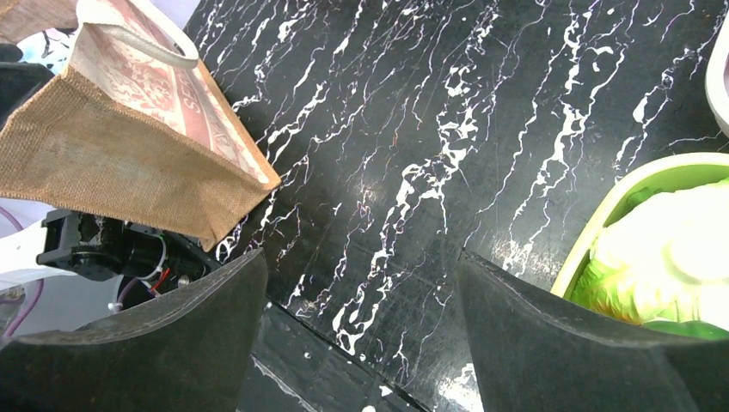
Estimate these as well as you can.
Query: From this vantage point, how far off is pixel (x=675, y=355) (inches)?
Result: 1.8 inches
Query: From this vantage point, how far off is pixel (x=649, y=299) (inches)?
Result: 9.0 inches
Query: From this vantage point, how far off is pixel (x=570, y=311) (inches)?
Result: 3.4 inches
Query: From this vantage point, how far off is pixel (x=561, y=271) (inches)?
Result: 10.3 inches
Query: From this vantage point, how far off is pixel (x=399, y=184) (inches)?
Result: 16.7 inches
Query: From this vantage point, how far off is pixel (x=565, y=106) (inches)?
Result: 14.8 inches
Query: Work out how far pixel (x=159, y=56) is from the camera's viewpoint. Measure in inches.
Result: 14.3 inches
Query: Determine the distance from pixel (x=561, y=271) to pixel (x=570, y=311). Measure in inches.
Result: 7.9 inches
